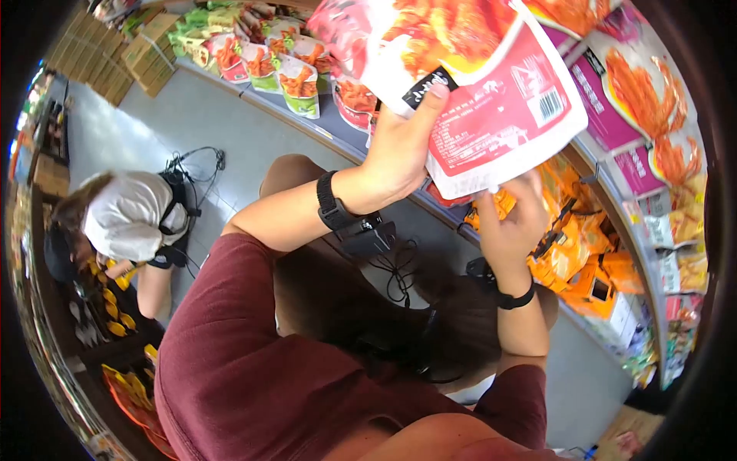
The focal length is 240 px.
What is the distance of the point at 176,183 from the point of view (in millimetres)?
769

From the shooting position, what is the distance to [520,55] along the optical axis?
127 millimetres

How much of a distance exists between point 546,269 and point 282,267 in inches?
32.40

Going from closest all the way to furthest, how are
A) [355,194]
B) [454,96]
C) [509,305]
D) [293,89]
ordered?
[454,96] < [355,194] < [509,305] < [293,89]

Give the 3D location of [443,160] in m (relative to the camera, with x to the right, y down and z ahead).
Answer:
(0.075, -0.056, 0.210)

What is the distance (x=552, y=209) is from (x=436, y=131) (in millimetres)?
622

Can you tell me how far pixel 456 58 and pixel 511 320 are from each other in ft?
1.09

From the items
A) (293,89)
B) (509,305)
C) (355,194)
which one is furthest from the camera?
(293,89)

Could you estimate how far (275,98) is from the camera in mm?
767

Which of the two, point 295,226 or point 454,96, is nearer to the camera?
point 454,96

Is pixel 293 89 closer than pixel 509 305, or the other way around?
pixel 509 305

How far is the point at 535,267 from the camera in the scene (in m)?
0.66

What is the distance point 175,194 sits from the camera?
0.75 meters

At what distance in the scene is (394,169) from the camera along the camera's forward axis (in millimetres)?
203

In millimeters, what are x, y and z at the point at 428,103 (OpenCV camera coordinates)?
(54, -98, 176)

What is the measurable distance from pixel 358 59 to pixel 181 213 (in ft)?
3.11

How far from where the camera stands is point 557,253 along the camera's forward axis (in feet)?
1.87

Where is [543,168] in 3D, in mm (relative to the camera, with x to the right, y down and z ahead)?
(516, -147, 522)

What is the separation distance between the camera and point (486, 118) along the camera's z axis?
0.17 m

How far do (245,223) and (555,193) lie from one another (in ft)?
2.56

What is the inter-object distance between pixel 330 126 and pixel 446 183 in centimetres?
62.0

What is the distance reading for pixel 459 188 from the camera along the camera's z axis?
0.716 ft

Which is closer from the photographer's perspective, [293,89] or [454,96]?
[454,96]
